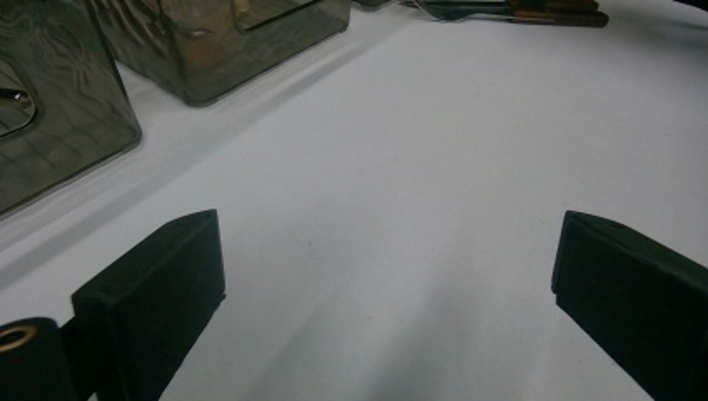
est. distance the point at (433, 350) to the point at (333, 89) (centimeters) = 16.4
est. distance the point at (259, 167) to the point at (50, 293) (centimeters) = 9.4
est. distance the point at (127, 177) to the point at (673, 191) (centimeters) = 28.8
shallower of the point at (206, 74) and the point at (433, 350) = point at (433, 350)
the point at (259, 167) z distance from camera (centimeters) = 17.9
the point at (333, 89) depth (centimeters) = 23.0
